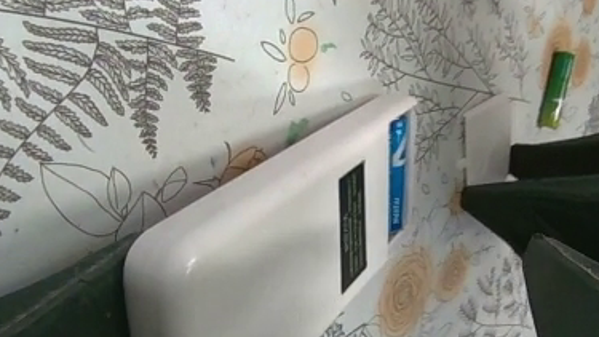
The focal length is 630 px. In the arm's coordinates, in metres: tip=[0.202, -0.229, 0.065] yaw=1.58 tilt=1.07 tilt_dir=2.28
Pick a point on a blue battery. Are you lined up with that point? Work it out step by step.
Blue battery: pixel (398, 130)
Where the gripper would land if it went straight down: (304, 241)
Gap right in the image ≈ 0.063 m
Gap up in the image ≈ 0.015 m
Image right, in the arm's axes = (cos(yaw), sin(yaw)) = (cos(1.58), sin(1.58)) = (-0.009, 1.000)
Image up, in the arm's axes = (-sin(yaw), cos(yaw)) = (-1.000, -0.009)
Move = gap right × image right + gap up × image up = 0.063 × (-0.009, 1.000) + 0.015 × (-1.000, -0.009) = (-0.016, 0.063) m
Goal = tip + move = (0.202, -0.229) + (-0.016, 0.063) = (0.186, -0.166) m
Distance to move = √((-0.016)² + 0.063²) = 0.065 m
Lined up (within 0.02 m)? 0.065 ≥ 0.02, so no
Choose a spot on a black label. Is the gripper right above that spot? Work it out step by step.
Black label: pixel (352, 186)
Where the gripper would land if it went straight down: (304, 241)
Gap right in the image ≈ 0.027 m
Gap up in the image ≈ 0.007 m
Image right, in the arm's axes = (cos(yaw), sin(yaw)) = (cos(1.58), sin(1.58)) = (-0.009, 1.000)
Image up, in the arm's axes = (-sin(yaw), cos(yaw)) = (-1.000, -0.009)
Move = gap right × image right + gap up × image up = 0.027 × (-0.009, 1.000) + 0.007 × (-1.000, -0.009) = (-0.007, 0.027) m
Goal = tip + move = (0.202, -0.229) + (-0.007, 0.027) = (0.195, -0.202) m
Distance to move = √((-0.007)² + 0.027²) = 0.028 m
Lined up (within 0.02 m)? 0.028 ≥ 0.02, so no
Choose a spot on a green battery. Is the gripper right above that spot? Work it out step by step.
Green battery: pixel (561, 67)
Where the gripper would land if it went straight down: (304, 241)
Gap right in the image ≈ 0.241 m
Gap up in the image ≈ 0.021 m
Image right, in the arm's axes = (cos(yaw), sin(yaw)) = (cos(1.58), sin(1.58)) = (-0.009, 1.000)
Image up, in the arm's axes = (-sin(yaw), cos(yaw)) = (-1.000, -0.009)
Move = gap right × image right + gap up × image up = 0.241 × (-0.009, 1.000) + 0.021 × (-1.000, -0.009) = (-0.023, 0.241) m
Goal = tip + move = (0.202, -0.229) + (-0.023, 0.241) = (0.179, 0.012) m
Distance to move = √((-0.023)² + 0.241²) = 0.242 m
Lined up (within 0.02 m)? 0.242 ≥ 0.02, so no
